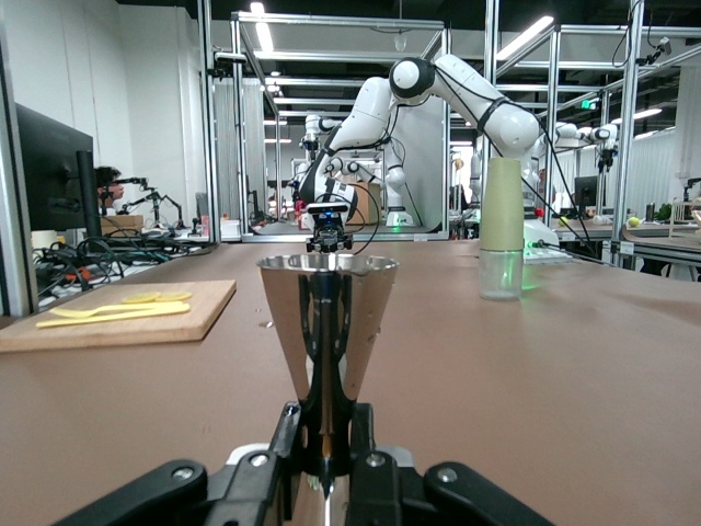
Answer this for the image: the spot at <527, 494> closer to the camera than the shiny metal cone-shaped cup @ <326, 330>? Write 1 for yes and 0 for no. 0
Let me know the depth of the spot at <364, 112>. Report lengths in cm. 116.8cm.
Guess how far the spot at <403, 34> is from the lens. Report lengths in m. 3.006m.
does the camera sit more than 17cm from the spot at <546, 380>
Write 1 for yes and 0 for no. 1
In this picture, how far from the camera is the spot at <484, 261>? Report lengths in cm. 72.9cm.
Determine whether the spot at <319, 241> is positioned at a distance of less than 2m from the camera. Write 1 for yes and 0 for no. 1
